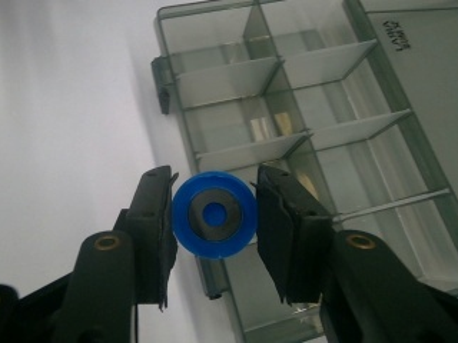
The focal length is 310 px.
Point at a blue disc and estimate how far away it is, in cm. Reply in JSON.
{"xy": [206, 182], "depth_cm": 8.9}
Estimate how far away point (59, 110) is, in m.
0.21
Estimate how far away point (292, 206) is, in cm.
7.3
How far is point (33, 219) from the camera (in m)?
0.19
